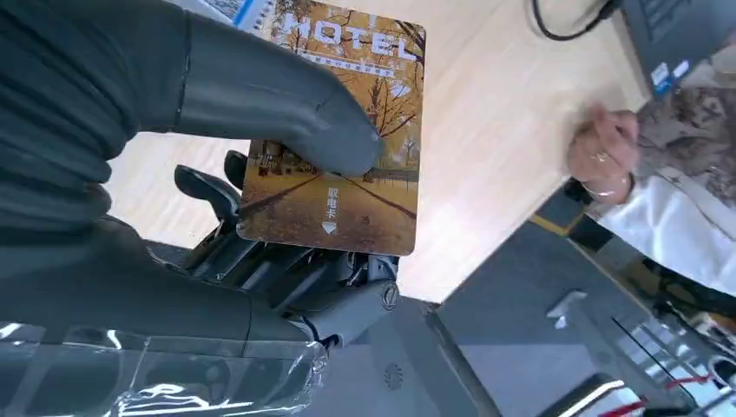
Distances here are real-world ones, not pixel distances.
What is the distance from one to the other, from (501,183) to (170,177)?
0.352m

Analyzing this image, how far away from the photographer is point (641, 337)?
16.048 ft

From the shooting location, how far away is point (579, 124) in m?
0.439

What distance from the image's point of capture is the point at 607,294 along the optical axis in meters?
3.527

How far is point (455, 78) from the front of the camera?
1.058ft

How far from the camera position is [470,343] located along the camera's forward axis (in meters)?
2.880

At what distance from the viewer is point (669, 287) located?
1691 millimetres

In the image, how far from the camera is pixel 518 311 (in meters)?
2.860

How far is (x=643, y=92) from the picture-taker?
0.445 m

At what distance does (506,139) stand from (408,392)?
111.6 cm

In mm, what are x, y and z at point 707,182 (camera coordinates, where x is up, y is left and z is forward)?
(47, -556, 609)

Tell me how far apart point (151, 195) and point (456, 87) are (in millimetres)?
261

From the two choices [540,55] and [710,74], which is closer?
[540,55]

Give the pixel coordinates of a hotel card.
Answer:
(369, 204)

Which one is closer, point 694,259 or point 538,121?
point 538,121

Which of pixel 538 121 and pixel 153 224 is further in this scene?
pixel 538 121

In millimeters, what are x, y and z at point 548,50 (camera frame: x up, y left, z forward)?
(149, -168, 346)

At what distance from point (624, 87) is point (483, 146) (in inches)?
7.56
